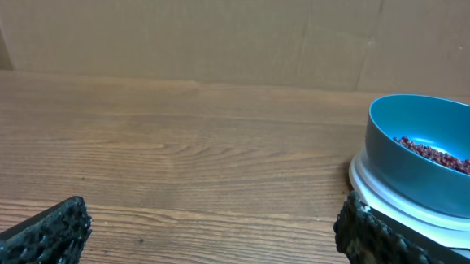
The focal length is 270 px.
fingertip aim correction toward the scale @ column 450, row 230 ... right: 23.4 cm / down: 14.6 cm
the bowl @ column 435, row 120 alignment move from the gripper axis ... right: 28.7 cm / down: 8.3 cm
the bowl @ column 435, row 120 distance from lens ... 34.6 cm
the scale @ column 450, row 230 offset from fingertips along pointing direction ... 11.8 cm
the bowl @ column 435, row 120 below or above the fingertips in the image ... above
